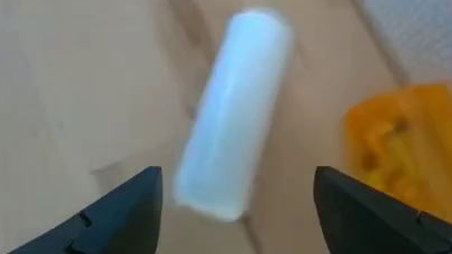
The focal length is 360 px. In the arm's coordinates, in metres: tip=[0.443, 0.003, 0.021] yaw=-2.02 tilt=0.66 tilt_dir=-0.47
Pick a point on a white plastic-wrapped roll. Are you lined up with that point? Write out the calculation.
White plastic-wrapped roll: at (226, 144)
Where the gripper would land if lowered straight down: (242, 194)
Offset right in the picture: about -0.006 m
Offset up in the picture: about 0.016 m
Picture right, in the arm's axes = (cos(yaw), sin(yaw)) = (cos(-2.02), sin(-2.02)) = (-0.434, -0.901)
Picture up, in the arm's axes = (-sin(yaw), cos(yaw)) = (0.901, -0.434)
Move = offset right * picture right + offset up * picture up = -0.006 * (-0.434, -0.901) + 0.016 * (0.901, -0.434) = (0.017, -0.002) m
Target = tip + move = (0.443, 0.003) + (0.017, -0.002) = (0.460, 0.001) m
Distance to move = sqrt(0.017^2 + (-0.002)^2) = 0.017 m
Lined up (within 0.02 m)? 0.017 < 0.02, so yes
